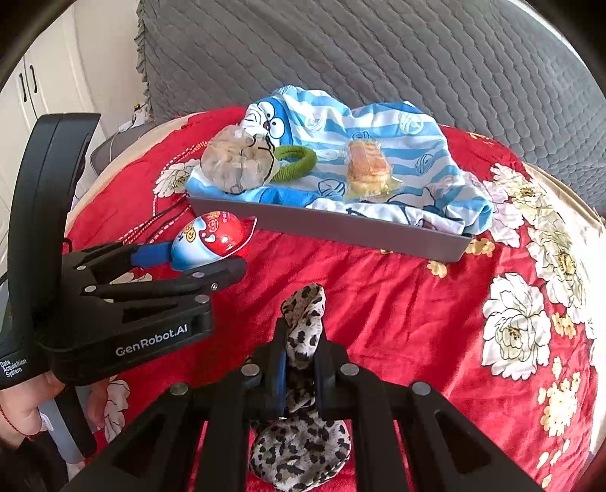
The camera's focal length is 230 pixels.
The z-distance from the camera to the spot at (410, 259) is 20.3 centimeters.
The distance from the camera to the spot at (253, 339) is 17.2 centimeters.
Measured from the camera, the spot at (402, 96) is 42.9 centimeters away.
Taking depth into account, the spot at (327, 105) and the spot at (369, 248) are 24.5 centimeters apart.
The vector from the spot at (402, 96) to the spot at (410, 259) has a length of 49.6 centimeters.
